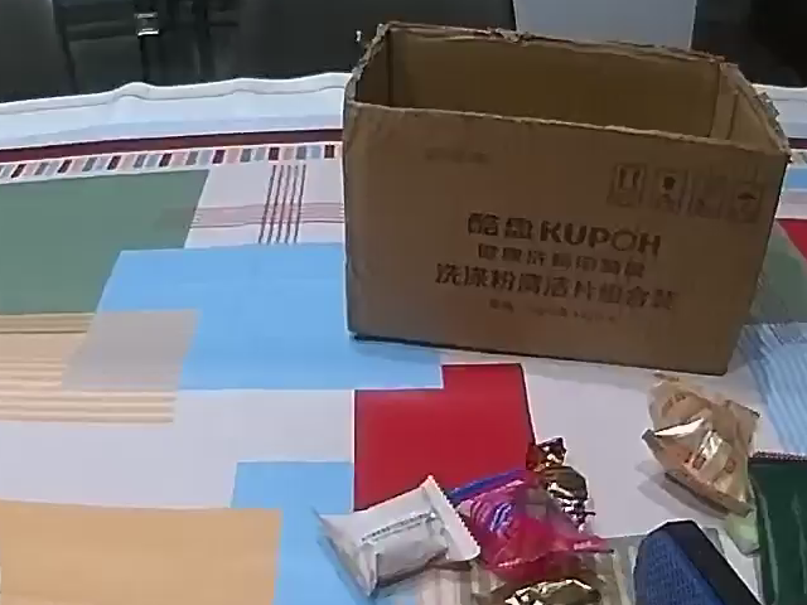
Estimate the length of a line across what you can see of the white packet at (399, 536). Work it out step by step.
Real span ≈ 3.6 cm
Endpoints: (387, 500), (413, 574)
Span in the image = √((413 − 387)² + (574 − 500)²) = 78 px
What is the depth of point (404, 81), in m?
0.510
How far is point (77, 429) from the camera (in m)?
0.425
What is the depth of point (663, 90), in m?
0.462
